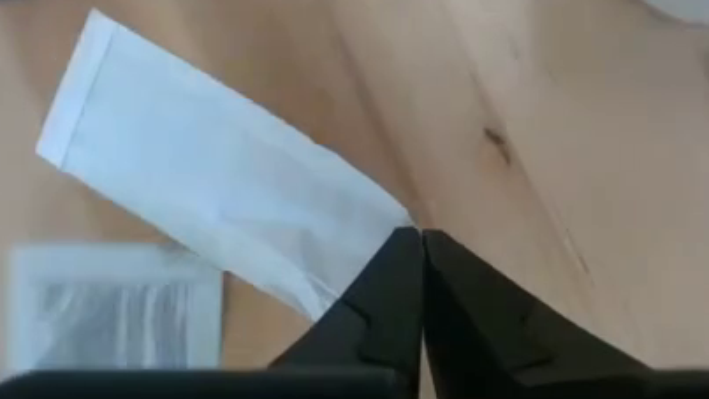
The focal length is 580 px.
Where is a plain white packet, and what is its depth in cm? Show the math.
Position in the image: (180, 150)
Opposite edges: (176, 237), (258, 106)
Apparent size = √((258 − 176)² + (237 − 106)²) = 155 px
Actual size ≈ 4.0 cm
Distance from the camera = focal length × actual size / apparent size = 580 × 4.0 / 155 = 15.0 cm
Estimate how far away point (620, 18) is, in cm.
14.0
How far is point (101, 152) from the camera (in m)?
0.148
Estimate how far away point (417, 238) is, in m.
0.104
